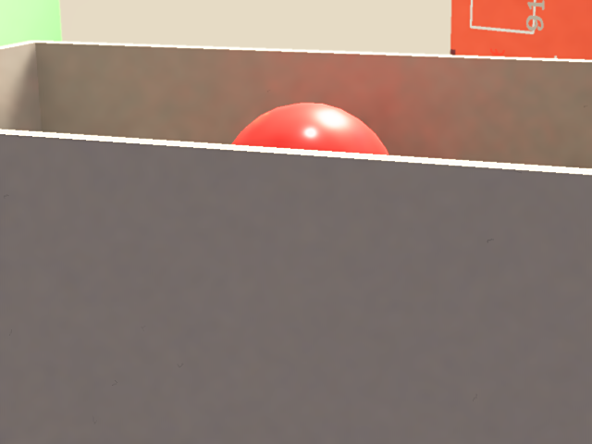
What distance is the spot at (307,423) from the camera at in centimetres? Leave out the unit.
Answer: 29.0
Does the spot at (315,143) appear deeper in the image than the spot at (12,158)? Yes or no?
Answer: yes
how far is the spot at (115,212) from the spot at (132,247) in real life
(Unit: centimetres) Leave out the unit.
Answer: 1.0
